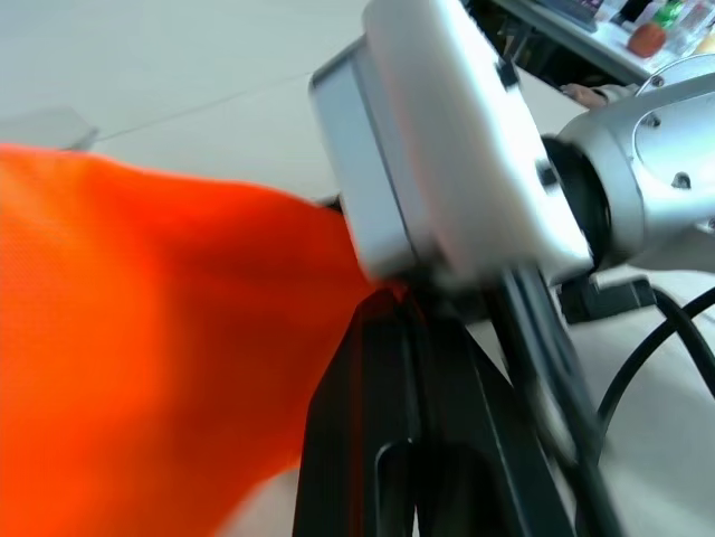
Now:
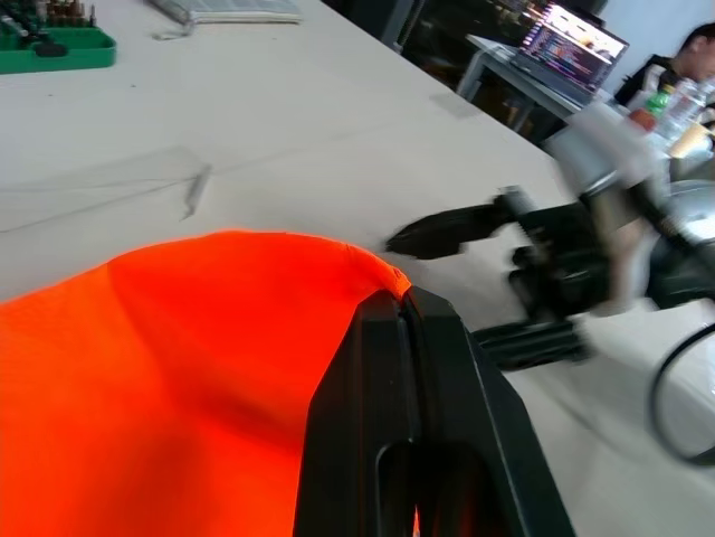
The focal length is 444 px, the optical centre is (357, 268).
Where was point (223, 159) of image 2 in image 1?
[117, 119]
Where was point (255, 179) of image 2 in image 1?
[159, 141]
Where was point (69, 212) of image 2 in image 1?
out of view
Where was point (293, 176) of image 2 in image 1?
[212, 133]
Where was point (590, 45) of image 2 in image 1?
out of view
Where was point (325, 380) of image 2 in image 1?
on the gripper
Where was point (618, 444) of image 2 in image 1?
[625, 440]
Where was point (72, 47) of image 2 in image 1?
out of view
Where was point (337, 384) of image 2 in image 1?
on the gripper
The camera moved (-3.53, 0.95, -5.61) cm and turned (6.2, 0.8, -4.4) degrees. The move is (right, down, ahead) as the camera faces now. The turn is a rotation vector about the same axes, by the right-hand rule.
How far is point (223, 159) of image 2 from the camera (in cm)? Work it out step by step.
In image 1: (117, 119)
Lens distortion: small
With the camera's turn undone = (117, 119) rotated by (-6.2, -0.8, 4.4) degrees = (127, 152)
Parallax in x = 127 - 223 = -96 px
Pixels from centre = 127 - 357 = -230 px
Depth = (focal length * move right - pixels from centre * move ahead) / parallax = (444 * (-3.53) - (-230) * (-5.61)) / (-96) = (-1567.32 - 1290.3) / (-96) = -2857.62 / (-96) = 29.8 cm
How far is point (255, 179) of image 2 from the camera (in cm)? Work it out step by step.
In image 1: (159, 141)
Lens distortion: small
With the camera's turn undone = (159, 141) rotated by (-6.2, -0.8, 4.4) degrees = (165, 176)
Parallax in x = 165 - 255 = -90 px
Pixels from centre = 165 - 357 = -192 px
Depth = (focal length * move right - pixels from centre * move ahead) / parallax = (444 * (-3.53) - (-192) * (-5.61)) / (-90) = (-1567.32 - 1077.12) / (-90) = -2644.44 / (-90) = 29.4 cm
